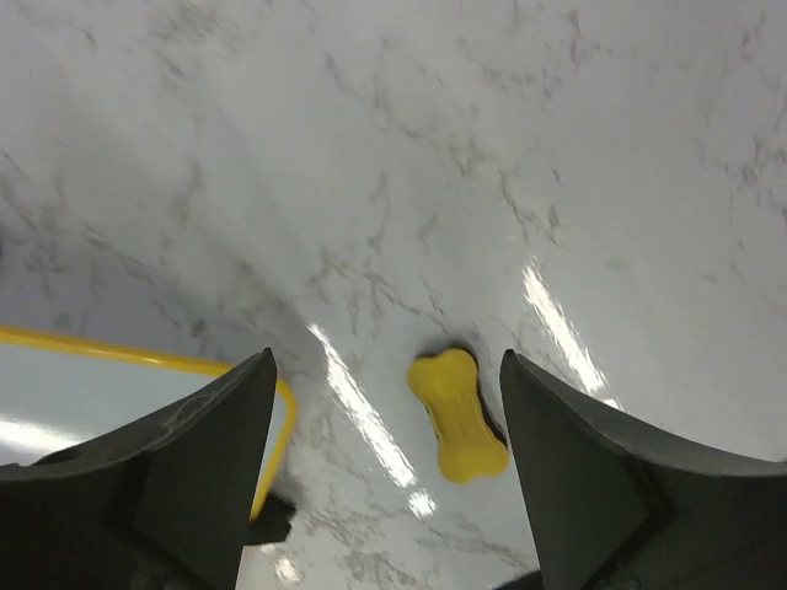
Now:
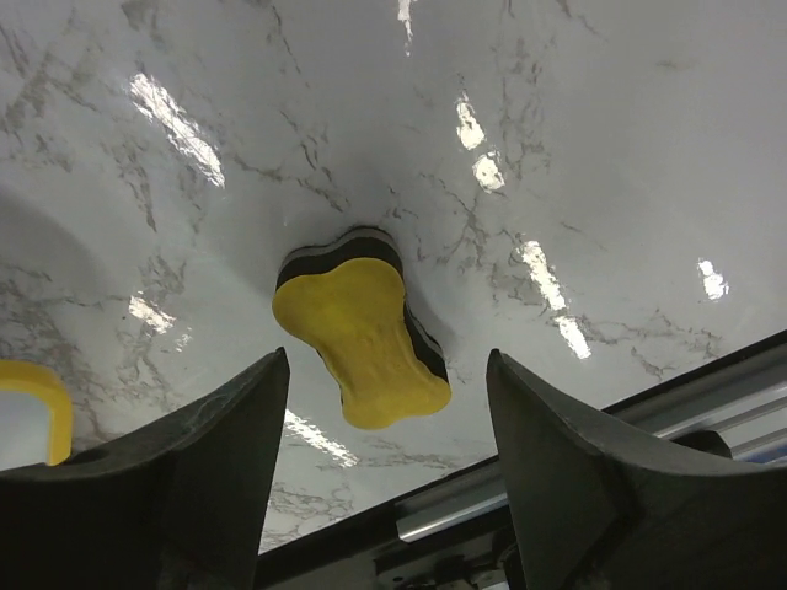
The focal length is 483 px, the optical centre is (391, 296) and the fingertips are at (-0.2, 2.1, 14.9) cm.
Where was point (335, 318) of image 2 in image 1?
[438, 387]
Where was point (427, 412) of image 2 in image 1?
[492, 472]
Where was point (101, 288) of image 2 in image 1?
[321, 366]
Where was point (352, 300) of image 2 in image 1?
[448, 375]
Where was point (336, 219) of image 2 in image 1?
[444, 338]
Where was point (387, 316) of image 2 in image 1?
[467, 387]
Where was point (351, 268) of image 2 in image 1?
[448, 355]
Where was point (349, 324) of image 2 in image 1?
[446, 391]
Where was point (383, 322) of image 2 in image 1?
[465, 392]
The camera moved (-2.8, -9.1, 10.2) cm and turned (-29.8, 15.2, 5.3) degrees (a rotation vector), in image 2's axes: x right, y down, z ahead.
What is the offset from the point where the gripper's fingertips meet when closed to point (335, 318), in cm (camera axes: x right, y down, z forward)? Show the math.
Match in image 1: (438, 387)
Lens distortion: small
Corrected for the turn = (438, 387) rotated by (29.8, -15.2, -5.3) degrees = (302, 128)
Shift in y = 128 - 318 = -190 px
Pixels from centre = 128 - 296 = -168 px
Depth = (focal length * move down - pixels from centre * move ahead) / shift = (483 * (-9.1) - (-168) * 10.2) / (-190) = (-4395.3 - (-1713.6)) / (-190) = -2681.7 / (-190) = 14.1 cm
Right of the camera = (x - centre x) * depth / focal length = (335 - 391) * 14.1 / 483 = -1.6 cm
Down from the camera = (y - centre y) * depth / focal length = (318 - 296) * 14.1 / 483 = 0.6 cm
From the fingertips = (right, down, depth) - fingertips = (-1.6, 0.6, 14.1) - (-0.2, 2.1, 14.9) = (-1.4, -1.5, -0.8) cm
If I closed now, would that point be between the fingertips? maybe
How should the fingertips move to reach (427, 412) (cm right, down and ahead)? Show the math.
Match in image 1: (492, 472)
Lens distortion: small
Corrected for the turn = (492, 472) rotated by (29.8, -15.2, -5.3) degrees = (362, 207)
Shift in y = 207 - 412 = -205 px
Pixels from centre = 207 - 296 = -89 px
Depth = (focal length * move down - pixels from centre * move ahead) / shift = (483 * (-9.1) - (-89) * 10.2) / (-205) = (-4395.3 - (-907.8)) / (-205) = -3487.5 / (-205) = 17.0 cm
Right of the camera = (x - centre x) * depth / focal length = (427 - 391) * 17.0 / 483 = 1.3 cm
Down from the camera = (y - centre y) * depth / focal length = (412 - 296) * 17.0 / 483 = 4.1 cm
From the fingertips = (right, down, depth) - fingertips = (1.3, 4.1, 17.0) - (-0.2, 2.1, 14.9) = (1.5, 2.0, 2.1) cm
If I closed now, would that point be between the fingertips? no
